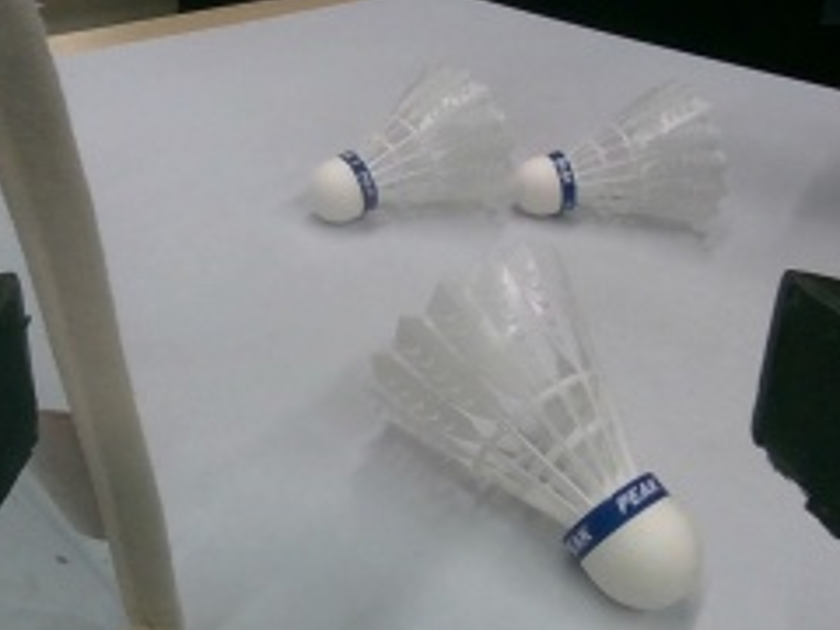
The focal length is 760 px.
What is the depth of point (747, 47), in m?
0.761
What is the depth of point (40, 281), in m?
0.113
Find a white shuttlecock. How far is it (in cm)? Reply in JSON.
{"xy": [488, 376], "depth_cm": 17.9}
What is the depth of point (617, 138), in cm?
32.1
